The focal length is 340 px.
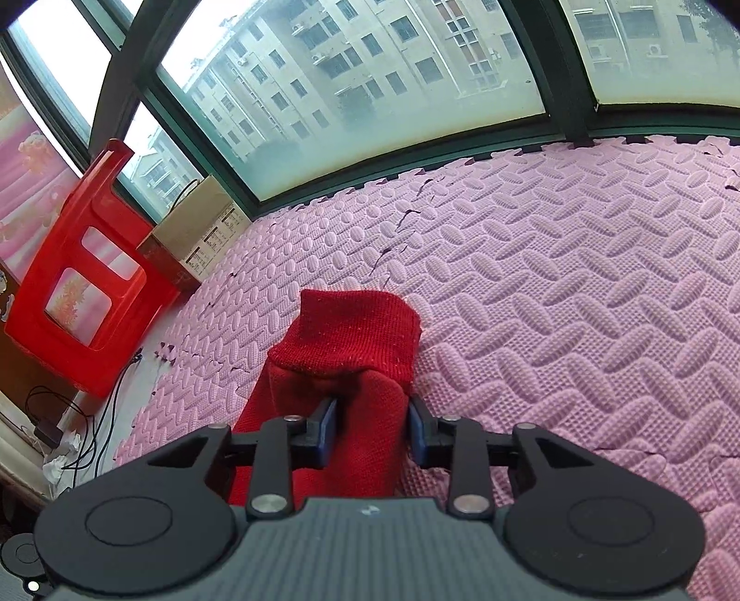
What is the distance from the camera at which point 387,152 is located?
1.416 feet

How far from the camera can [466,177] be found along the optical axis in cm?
29.8

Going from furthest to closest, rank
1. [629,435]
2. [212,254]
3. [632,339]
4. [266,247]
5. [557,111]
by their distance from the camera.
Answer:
[212,254]
[266,247]
[557,111]
[632,339]
[629,435]

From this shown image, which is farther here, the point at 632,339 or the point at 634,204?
the point at 634,204

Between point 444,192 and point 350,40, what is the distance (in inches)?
9.22

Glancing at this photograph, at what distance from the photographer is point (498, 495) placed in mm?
110

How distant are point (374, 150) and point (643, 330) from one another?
41.7cm

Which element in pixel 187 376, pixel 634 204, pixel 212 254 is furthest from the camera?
pixel 212 254

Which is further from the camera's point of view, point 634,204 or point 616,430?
point 634,204

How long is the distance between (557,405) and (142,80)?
2.526ft

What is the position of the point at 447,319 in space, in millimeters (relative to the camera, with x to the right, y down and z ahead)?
(45, -1, 198)

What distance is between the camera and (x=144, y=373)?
0.463m

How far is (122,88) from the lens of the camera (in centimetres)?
44.1

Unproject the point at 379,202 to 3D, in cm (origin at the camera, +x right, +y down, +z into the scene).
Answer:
(1.0, -12.6, 35.6)

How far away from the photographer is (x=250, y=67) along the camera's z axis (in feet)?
1.269

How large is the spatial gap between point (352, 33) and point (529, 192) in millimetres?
287

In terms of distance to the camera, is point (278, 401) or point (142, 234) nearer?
point (278, 401)

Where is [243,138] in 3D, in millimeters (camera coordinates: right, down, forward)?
(-224, -323, 520)

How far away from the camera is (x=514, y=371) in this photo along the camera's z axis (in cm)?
15.1

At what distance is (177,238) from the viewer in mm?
513

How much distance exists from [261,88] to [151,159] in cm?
42.7

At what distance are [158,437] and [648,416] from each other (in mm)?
391

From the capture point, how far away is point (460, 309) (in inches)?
7.75
